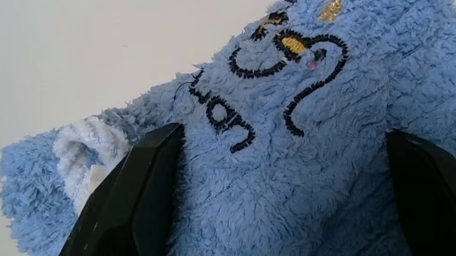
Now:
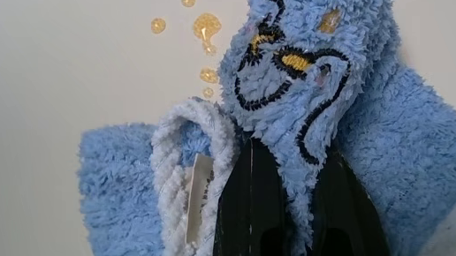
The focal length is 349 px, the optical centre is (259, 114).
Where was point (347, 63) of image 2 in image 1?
moved
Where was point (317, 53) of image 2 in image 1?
moved
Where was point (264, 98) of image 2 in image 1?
moved
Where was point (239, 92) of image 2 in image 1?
moved
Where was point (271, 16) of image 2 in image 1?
moved
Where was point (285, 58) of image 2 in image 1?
moved
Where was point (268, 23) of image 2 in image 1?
moved
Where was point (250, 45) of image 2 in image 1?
moved
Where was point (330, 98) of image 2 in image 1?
moved
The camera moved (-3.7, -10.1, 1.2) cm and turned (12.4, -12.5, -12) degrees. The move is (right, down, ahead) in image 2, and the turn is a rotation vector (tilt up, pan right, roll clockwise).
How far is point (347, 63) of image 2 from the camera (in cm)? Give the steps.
Match in image 1: it moved, so can't triangulate
Depth ~ 10.0 cm
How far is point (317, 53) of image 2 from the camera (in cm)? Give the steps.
Match in image 1: it moved, so can't triangulate
Depth ~ 9.9 cm
